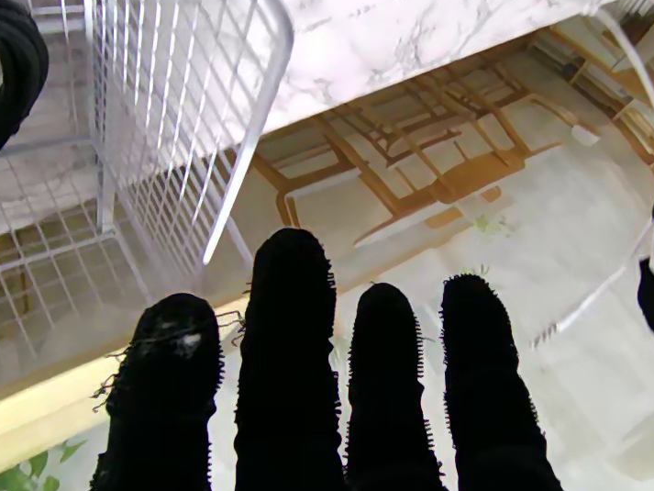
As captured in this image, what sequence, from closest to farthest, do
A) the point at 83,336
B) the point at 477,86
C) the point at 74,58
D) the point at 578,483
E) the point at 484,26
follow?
the point at 74,58 → the point at 484,26 → the point at 578,483 → the point at 83,336 → the point at 477,86

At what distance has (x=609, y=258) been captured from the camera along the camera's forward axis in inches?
28.64

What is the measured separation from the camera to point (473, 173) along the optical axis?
0.795 metres

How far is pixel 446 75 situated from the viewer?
0.920 meters

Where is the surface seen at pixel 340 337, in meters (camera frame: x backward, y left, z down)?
(-0.673, -0.021, 0.121)

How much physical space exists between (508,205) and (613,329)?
0.243 meters

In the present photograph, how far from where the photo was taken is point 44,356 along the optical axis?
672 millimetres

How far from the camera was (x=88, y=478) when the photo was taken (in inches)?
23.94

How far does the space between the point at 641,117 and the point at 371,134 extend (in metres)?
0.524

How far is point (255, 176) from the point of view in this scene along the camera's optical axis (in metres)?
0.794

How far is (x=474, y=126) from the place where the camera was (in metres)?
0.850

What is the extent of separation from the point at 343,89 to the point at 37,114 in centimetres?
26.7

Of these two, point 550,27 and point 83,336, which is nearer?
point 83,336

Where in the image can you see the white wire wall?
(176, 84)

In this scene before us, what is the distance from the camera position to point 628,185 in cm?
79.3

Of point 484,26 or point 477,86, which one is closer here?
point 484,26

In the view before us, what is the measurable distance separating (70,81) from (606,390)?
69.0 centimetres

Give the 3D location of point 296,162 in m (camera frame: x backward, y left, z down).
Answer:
(-0.806, 0.044, -0.131)
